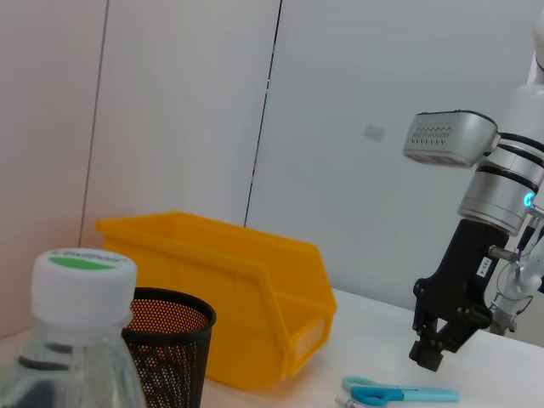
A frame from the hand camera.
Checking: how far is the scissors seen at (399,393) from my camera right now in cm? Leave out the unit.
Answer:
49.7
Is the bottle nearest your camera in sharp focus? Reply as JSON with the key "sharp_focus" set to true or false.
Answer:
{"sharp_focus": false}
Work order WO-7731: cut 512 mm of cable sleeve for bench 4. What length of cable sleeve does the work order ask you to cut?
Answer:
The work order asks for 512 mm of cable sleeve.
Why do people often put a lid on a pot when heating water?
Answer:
A lid traps heat and steam, so the water boils sooner and uses less energy.
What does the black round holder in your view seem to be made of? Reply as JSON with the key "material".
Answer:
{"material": "metal mesh"}
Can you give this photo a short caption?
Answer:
Robot arm over a white worktop
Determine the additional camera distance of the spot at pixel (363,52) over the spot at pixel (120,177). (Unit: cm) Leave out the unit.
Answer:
23.5
